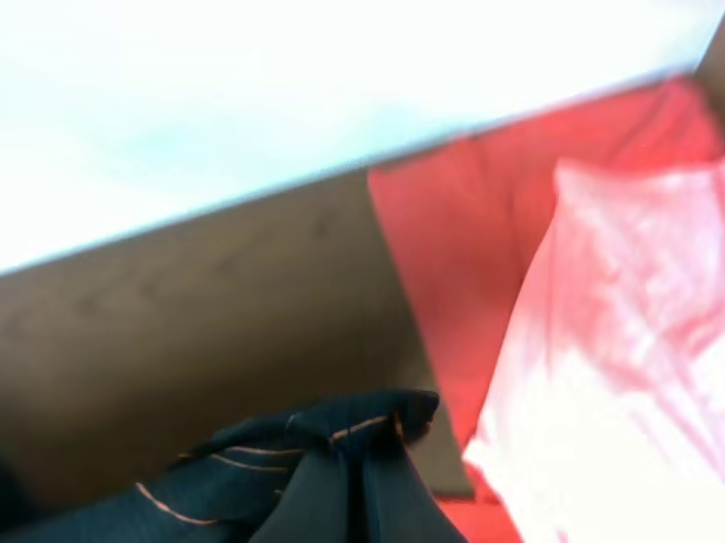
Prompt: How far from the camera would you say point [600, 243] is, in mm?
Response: 529

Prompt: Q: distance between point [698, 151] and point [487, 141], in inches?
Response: 9.3

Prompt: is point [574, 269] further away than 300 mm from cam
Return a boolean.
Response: true

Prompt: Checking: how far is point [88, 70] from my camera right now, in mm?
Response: 481

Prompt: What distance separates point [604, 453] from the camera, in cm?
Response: 44.0

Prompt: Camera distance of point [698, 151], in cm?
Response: 56.5

